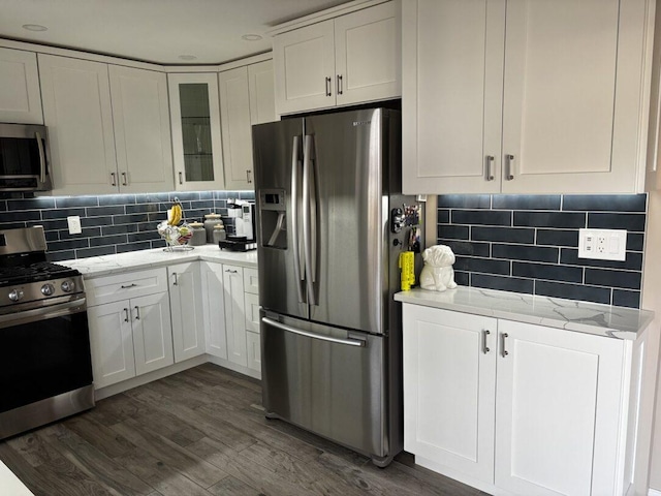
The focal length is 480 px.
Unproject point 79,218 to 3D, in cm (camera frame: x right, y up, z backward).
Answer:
(-192, 22, -369)

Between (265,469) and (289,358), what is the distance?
23.2 inches

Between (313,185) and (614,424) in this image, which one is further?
(313,185)

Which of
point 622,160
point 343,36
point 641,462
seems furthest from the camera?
point 343,36

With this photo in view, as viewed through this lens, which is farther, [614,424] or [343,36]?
[343,36]

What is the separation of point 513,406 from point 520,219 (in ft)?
2.89

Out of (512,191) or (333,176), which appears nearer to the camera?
(512,191)

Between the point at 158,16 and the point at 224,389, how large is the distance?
246 centimetres

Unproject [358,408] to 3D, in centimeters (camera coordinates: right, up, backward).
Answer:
(15, -82, -248)

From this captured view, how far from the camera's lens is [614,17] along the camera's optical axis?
174cm

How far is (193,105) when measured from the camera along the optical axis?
398 centimetres

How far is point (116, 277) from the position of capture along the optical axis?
3316 mm

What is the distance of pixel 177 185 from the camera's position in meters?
4.03

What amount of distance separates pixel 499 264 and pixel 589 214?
0.48 meters

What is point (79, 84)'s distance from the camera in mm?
3385

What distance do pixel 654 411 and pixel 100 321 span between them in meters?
3.18

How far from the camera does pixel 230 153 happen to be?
3.94m

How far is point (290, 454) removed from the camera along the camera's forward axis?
2.64 m

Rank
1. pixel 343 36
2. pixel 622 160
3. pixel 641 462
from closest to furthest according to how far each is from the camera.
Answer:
pixel 622 160 < pixel 641 462 < pixel 343 36

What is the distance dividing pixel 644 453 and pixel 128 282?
3140 mm

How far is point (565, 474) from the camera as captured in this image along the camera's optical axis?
1.97 metres

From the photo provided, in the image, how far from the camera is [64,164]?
132 inches

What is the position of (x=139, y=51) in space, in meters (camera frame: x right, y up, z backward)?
(-1.37, 1.42, -3.49)
